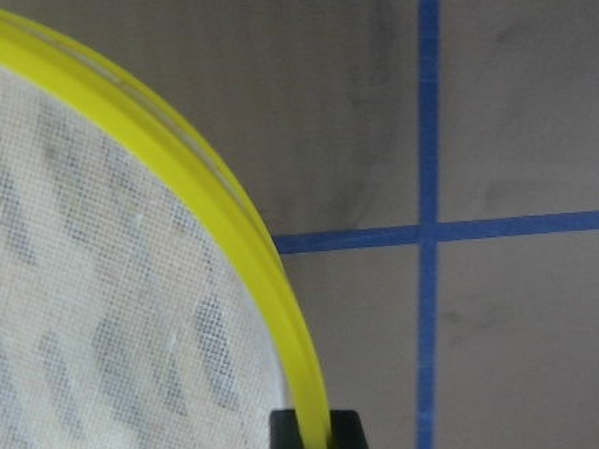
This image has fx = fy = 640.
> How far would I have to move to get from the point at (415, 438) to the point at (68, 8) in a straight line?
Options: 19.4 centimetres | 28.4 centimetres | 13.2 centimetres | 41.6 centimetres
28.4 centimetres
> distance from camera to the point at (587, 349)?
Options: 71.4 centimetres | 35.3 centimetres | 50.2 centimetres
35.3 centimetres
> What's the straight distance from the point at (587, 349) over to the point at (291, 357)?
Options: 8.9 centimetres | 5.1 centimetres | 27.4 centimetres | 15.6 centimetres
27.4 centimetres
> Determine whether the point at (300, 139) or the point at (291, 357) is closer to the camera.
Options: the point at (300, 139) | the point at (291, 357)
the point at (291, 357)
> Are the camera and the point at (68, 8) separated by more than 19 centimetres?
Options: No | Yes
Yes
